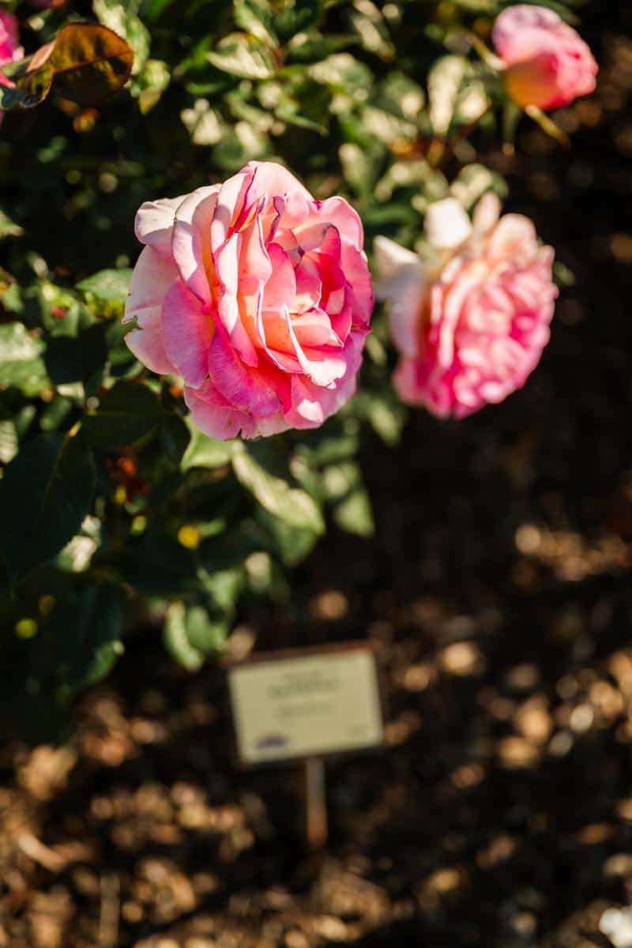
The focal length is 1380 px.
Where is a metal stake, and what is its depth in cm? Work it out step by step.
Location: (316, 803)
Endpoints: (314, 758), (317, 848)
Span in pixels = sqrt((317 - 314)^2 + (848 - 758)^2) = 90 px
Real span ≈ 6.4 cm
Distance = focal length * real span / span in pixels = 1380 * 6.4 / 90 = 98.1 cm
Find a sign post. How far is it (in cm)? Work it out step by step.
Location: (306, 715)
Endpoints: (308, 845), (314, 648)
Span in pixels = sqrt((314 - 308)^2 + (845 - 648)^2) = 197 px
Real span ≈ 13.1 cm
Distance = focal length * real span / span in pixels = 1380 * 13.1 / 197 = 91.8 cm
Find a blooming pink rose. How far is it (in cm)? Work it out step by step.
Location: (253, 302)
Endpoints: (224, 182), (284, 428)
Span in pixels = sqrt((284 - 224)^2 + (428 - 182)^2) = 253 px
Real span ≈ 10.6 cm
Distance = focal length * real span / span in pixels = 1380 * 10.6 / 253 = 57.8 cm
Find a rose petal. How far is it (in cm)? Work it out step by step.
Location: (148, 309)
Endpoints: (148, 368), (150, 246)
Span in pixels = sqrt((150 - 148)^2 + (368 - 246)^2) = 122 px
Real span ≈ 5.1 cm
Distance = focal length * real span / span in pixels = 1380 * 5.1 / 122 = 57.7 cm
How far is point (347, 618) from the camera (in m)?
1.160
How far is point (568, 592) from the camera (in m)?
1.170
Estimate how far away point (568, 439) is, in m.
1.285
